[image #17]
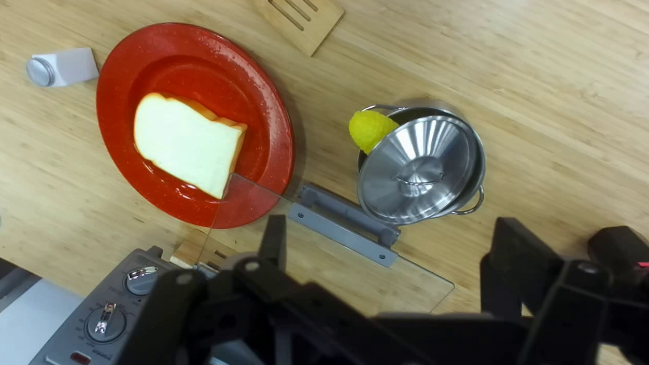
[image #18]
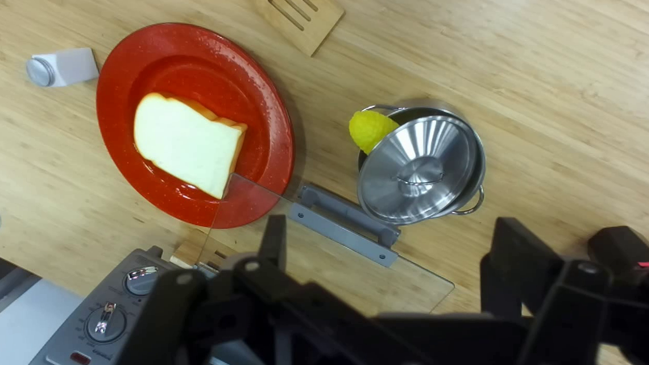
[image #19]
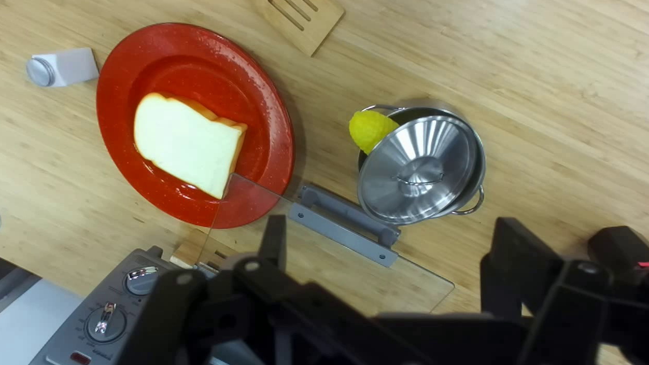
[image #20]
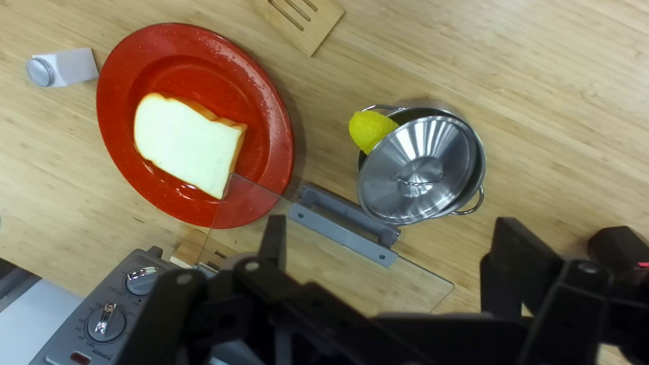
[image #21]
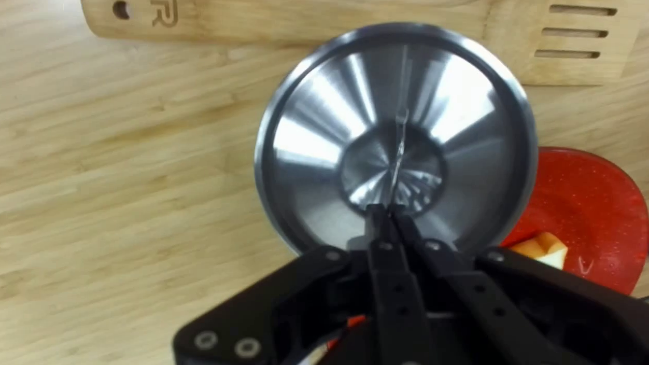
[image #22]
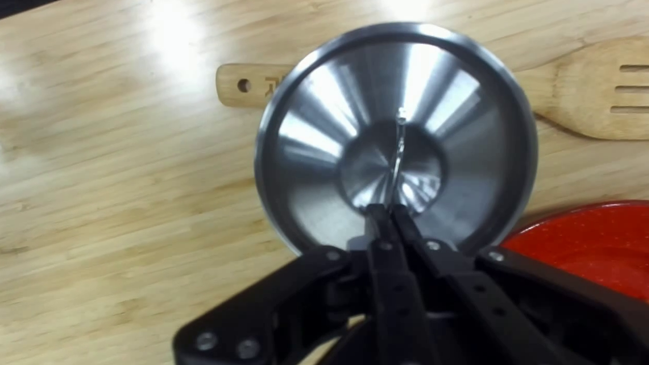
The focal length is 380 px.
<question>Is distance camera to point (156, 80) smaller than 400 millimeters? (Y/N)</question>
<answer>Y</answer>
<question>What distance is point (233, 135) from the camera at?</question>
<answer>About 237 millimeters from the camera.</answer>
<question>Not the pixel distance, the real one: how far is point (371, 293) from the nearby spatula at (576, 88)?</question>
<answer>Estimated: 209 millimeters.</answer>
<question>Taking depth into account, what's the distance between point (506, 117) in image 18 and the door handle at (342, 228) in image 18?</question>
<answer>Somewhere around 206 millimeters.</answer>
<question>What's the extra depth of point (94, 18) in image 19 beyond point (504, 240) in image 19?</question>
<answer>Around 293 millimeters deeper.</answer>
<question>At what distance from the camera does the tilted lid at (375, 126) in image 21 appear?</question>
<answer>179 millimeters, roughly.</answer>
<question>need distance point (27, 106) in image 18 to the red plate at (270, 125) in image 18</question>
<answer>I get 364 millimeters.</answer>
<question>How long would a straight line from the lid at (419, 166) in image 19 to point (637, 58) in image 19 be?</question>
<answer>Around 219 millimeters, point to point.</answer>
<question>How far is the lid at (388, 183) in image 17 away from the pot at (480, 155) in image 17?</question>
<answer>Best guess: 91 millimeters.</answer>
